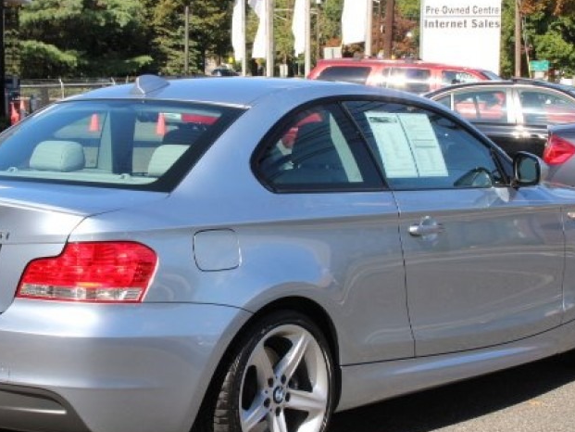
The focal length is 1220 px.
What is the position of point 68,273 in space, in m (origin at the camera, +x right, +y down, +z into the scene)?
(-0.78, 0.21, 4.32)

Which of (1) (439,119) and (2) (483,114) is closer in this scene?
(1) (439,119)

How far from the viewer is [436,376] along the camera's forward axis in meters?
5.63

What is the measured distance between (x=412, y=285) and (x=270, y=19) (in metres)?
41.8

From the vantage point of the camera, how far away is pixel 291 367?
4908 mm

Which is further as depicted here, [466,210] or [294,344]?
[466,210]

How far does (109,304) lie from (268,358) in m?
0.81

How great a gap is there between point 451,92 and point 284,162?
37.9 ft

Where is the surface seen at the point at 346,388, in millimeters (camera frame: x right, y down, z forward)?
(251, 734, 5187)

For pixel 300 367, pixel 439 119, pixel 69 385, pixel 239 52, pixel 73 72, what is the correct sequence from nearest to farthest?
1. pixel 69 385
2. pixel 300 367
3. pixel 439 119
4. pixel 239 52
5. pixel 73 72

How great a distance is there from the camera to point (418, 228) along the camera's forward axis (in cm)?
550

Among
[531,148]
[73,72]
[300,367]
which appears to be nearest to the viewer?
[300,367]

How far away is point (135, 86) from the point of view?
5659 mm

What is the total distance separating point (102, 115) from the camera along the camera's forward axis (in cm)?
545

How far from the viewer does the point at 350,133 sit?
18.1ft

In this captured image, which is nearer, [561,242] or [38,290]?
[38,290]

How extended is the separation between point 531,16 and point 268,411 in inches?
3060

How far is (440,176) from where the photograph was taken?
5881 millimetres

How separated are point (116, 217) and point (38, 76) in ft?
220

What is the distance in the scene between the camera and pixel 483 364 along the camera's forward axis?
5.90 meters

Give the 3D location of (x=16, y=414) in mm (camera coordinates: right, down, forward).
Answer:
(-985, 721, 4387)

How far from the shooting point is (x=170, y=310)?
4390mm

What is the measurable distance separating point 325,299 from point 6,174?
1452 millimetres
